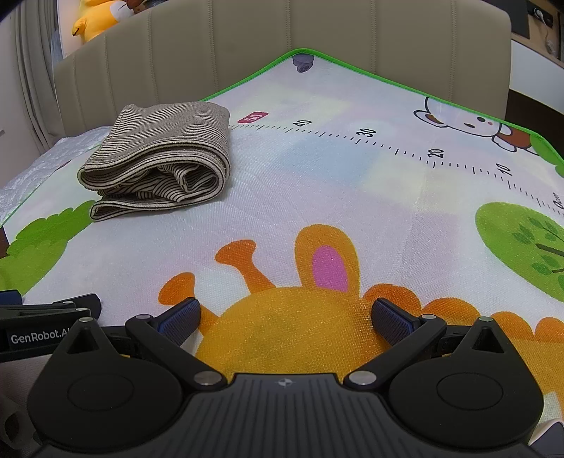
Euclidean the surface at (501, 141)–the surface at (467, 270): 0.382 m
farther object (the surface at (199, 247) | the surface at (275, 329)): The surface at (199, 247)
camera-nearest of the surface at (467, 270) and the surface at (257, 81): The surface at (467, 270)
the surface at (322, 350) depth (from camera): 0.127 m
the surface at (175, 238) distance from lens: 0.202 m
depth at the surface at (501, 141): 0.331 m
